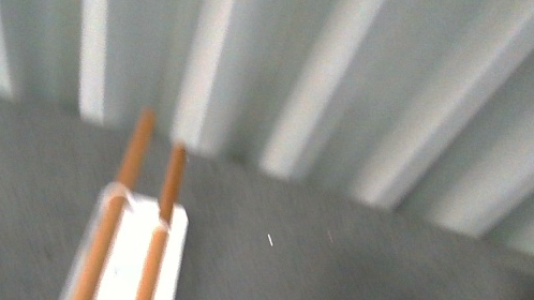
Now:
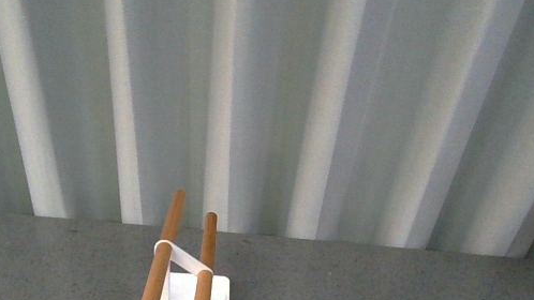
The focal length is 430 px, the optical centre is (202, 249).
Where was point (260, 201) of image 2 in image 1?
[237, 126]
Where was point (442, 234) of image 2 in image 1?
[413, 197]
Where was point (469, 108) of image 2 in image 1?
[490, 79]
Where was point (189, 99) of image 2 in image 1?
out of view
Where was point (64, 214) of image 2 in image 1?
[11, 92]
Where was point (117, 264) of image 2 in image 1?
[66, 171]
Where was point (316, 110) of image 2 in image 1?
[327, 40]
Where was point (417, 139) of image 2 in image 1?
[424, 99]
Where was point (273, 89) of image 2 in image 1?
out of view
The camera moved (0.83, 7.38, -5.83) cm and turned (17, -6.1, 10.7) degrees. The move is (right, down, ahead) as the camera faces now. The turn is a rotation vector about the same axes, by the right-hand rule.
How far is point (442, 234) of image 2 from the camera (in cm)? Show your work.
Same point in image 1: (413, 197)
Lens distortion: small
Corrected for the turn = (413, 197) rotated by (-17, 6.1, -10.7) degrees = (470, 280)
Disparity in y = 280 - 234 = 46 px
Pixels from centre = 280 - 249 = 31 px
Depth = (focal length * move down - pixels from centre * move ahead) / disparity = (430 * 7.38 - 31 * (-5.83)) / 46 = (3173.4 - (-180.73)) / 46 = 3354.13 / 46 = 72.9 cm
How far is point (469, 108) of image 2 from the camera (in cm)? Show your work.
Same point in image 1: (490, 79)
Lens distortion: small
Corrected for the turn = (490, 79) rotated by (-17, 6.1, -10.7) degrees = (506, 154)
Disparity in y = 154 - 108 = 46 px
Pixels from centre = 154 - 249 = -95 px
Depth = (focal length * move down - pixels from centre * move ahead) / disparity = (430 * 7.38 - (-95) * (-5.83)) / 46 = (3173.4 - 553.85) / 46 = 2619.55 / 46 = 56.9 cm
